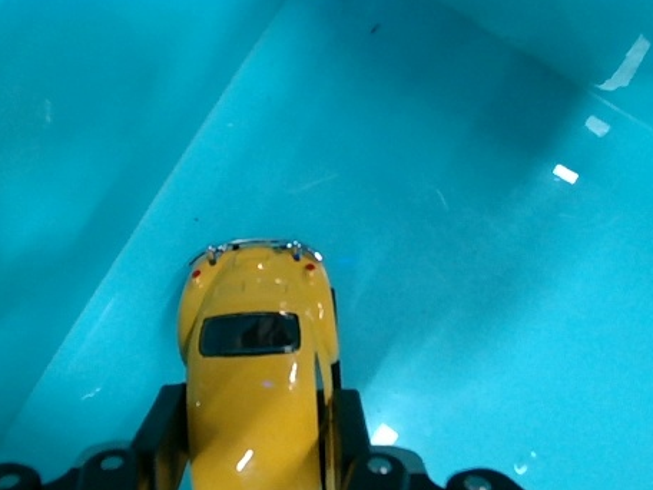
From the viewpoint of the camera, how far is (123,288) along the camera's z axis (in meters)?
0.186

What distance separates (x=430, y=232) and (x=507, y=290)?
30mm

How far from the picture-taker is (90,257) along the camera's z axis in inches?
6.75

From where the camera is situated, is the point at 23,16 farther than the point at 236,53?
No

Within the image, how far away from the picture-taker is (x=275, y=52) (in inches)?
7.13

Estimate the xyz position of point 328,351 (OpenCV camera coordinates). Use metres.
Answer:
(0.000, 0.029, 0.151)

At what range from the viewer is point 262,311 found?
0.145 meters

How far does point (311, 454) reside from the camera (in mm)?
141

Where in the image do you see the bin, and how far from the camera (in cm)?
(511,232), 17.8 cm

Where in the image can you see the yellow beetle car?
(255, 367)

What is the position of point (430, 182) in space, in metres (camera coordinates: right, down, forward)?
(0.033, -0.020, 0.179)

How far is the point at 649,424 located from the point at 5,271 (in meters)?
0.190

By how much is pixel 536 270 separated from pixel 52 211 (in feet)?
0.467

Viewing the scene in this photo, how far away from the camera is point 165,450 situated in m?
0.133

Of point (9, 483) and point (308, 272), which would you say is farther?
point (308, 272)

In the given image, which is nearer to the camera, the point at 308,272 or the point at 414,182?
the point at 308,272

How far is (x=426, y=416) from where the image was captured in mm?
180

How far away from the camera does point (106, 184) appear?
154mm

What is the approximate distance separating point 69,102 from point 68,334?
0.326 feet
